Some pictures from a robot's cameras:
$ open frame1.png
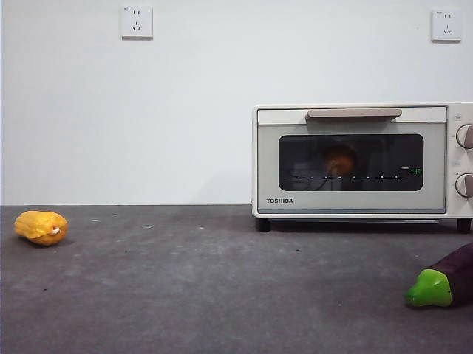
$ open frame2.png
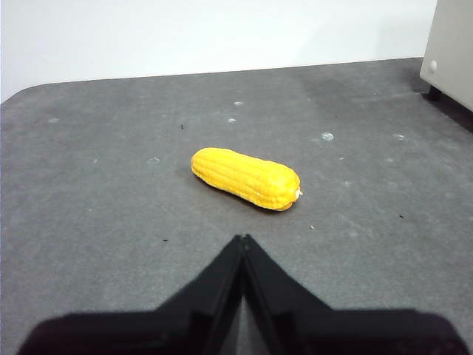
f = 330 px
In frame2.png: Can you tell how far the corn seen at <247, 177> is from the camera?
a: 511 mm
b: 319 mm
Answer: b: 319 mm
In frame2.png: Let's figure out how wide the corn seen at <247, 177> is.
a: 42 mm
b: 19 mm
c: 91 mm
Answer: a: 42 mm
